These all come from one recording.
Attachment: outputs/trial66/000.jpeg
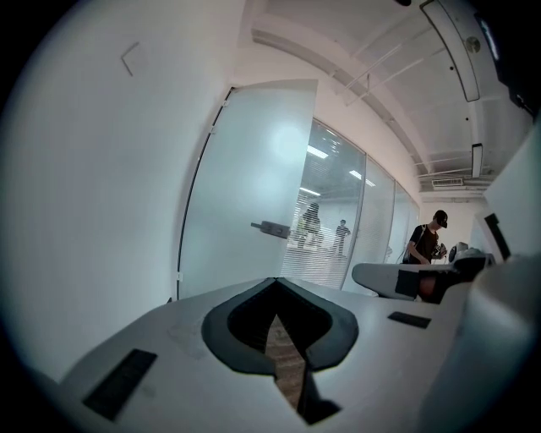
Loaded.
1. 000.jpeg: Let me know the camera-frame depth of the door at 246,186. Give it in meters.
0.852 meters
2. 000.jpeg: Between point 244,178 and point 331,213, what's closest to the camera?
Point 244,178
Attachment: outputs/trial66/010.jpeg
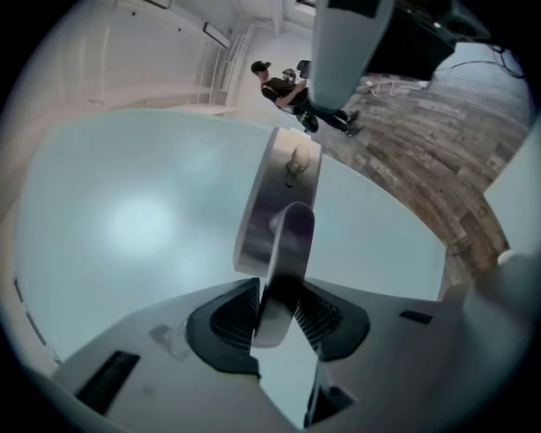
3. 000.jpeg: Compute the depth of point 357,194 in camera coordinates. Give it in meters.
1.544 meters
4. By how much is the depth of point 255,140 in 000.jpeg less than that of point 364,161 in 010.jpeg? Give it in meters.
0.358 meters
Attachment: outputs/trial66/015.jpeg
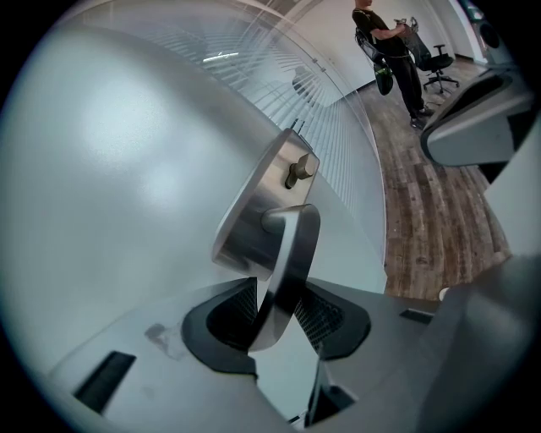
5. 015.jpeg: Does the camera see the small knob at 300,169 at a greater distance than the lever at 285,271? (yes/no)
Yes
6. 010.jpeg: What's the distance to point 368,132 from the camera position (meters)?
1.191 meters
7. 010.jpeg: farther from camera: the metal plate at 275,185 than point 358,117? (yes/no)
No
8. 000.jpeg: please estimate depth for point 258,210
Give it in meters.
0.814 meters
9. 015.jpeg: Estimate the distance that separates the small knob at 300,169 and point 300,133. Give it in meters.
0.243 meters
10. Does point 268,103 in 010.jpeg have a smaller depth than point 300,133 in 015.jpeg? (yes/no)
No
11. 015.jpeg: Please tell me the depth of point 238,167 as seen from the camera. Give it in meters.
0.203 meters
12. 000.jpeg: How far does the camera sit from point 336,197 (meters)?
1.433 meters
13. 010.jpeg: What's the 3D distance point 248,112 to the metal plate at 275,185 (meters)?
4.611 meters
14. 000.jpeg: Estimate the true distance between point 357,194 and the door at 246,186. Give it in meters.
1.497 meters
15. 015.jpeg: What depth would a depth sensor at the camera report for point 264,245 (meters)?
0.119 meters
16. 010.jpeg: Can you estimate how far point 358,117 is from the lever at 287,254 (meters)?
2.324 meters
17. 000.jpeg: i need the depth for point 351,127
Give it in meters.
1.472 meters
